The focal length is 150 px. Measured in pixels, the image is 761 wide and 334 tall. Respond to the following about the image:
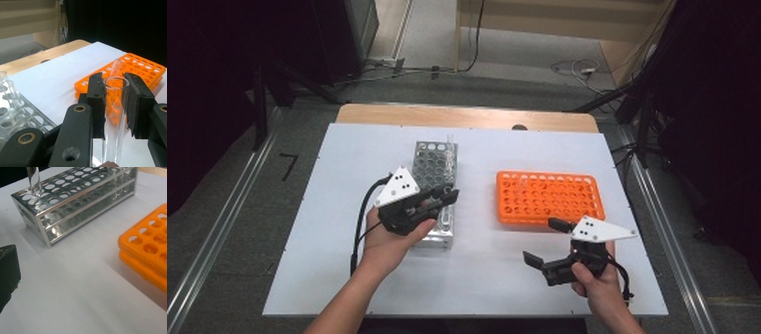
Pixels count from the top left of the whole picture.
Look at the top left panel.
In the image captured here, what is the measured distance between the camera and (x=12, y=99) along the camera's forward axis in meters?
0.23

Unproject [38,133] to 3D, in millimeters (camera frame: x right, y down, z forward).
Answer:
(-18, 21, 64)

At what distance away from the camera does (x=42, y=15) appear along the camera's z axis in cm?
165.6

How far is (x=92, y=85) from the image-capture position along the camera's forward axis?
9.3 cm

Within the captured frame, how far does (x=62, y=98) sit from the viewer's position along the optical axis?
0.35 metres

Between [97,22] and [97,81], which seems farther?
[97,22]

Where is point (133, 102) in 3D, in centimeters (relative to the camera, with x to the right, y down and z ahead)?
(2.8, 1.1, 8.4)

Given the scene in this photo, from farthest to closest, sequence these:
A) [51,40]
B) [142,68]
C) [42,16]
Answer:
[51,40], [42,16], [142,68]

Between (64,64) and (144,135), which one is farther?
(64,64)

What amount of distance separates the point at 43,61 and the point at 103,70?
0.24 meters

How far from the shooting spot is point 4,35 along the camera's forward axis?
1.50m

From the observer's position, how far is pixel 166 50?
3.324 feet

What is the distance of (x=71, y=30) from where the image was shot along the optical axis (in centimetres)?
145.8

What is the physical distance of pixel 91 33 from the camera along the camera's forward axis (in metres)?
1.47

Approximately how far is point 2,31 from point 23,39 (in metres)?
0.89

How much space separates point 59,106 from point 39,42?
2.05 meters

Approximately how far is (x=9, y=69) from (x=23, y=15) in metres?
1.28
